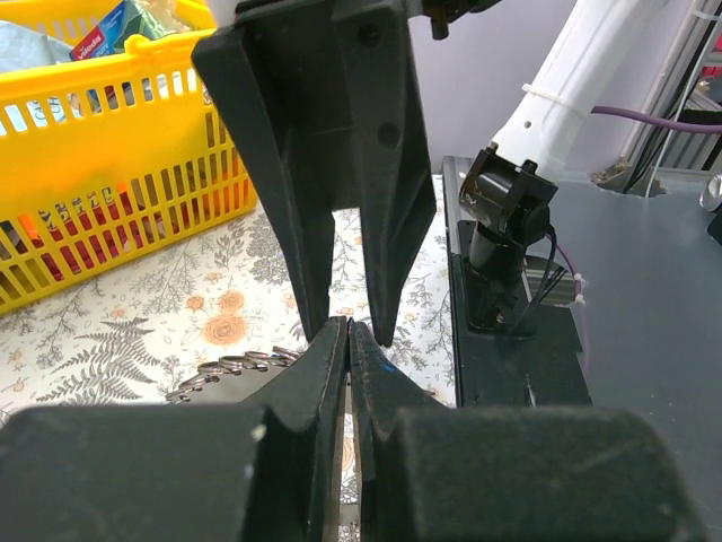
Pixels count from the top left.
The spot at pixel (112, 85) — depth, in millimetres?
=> It's about 395 mm away.
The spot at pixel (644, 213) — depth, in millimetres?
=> It's about 645 mm away.
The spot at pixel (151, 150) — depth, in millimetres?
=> It's about 462 mm away.
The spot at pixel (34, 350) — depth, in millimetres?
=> It's about 430 mm away.
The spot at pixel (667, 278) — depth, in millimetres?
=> It's about 537 mm away.
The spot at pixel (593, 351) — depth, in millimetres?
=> It's about 448 mm away.
